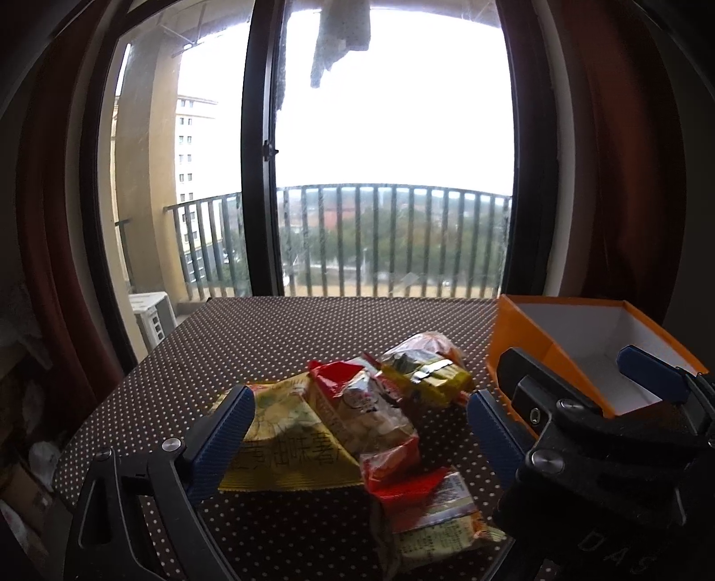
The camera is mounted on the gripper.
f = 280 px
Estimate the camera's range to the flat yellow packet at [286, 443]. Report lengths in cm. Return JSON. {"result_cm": 16.9}
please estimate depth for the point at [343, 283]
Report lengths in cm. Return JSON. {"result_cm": 85.6}
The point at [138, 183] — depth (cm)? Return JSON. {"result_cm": 140.3}
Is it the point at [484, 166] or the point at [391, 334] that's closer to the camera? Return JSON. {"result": "point at [391, 334]"}
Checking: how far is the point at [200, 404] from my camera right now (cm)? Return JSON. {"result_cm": 31.7}
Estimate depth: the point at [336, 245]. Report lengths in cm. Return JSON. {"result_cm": 80.0}
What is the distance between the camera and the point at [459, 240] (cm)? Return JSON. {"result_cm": 78.0}
